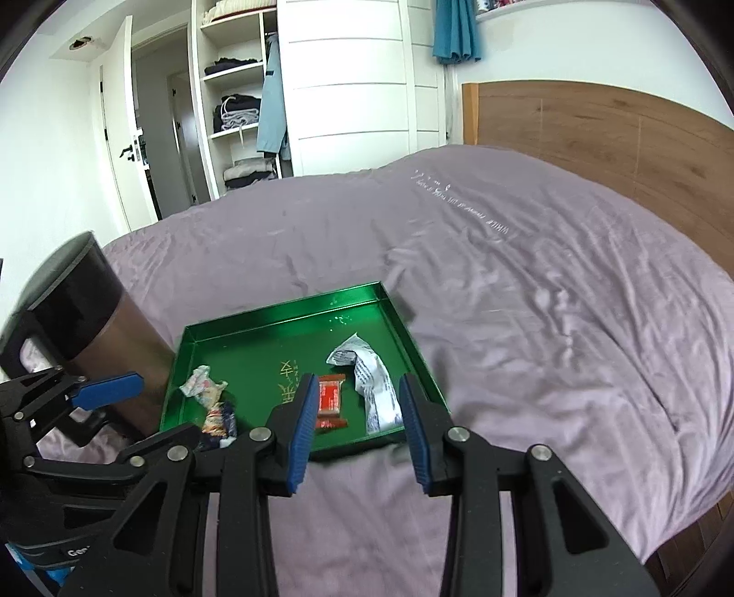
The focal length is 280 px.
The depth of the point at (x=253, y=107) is 120.9 centimeters.
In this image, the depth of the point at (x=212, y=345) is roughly 36.8 centimeters.
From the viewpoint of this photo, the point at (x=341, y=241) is 53.9 centimeters away.
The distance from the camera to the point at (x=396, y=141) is 138.5 centimeters.
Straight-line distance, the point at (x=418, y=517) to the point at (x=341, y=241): 47.5 centimeters.
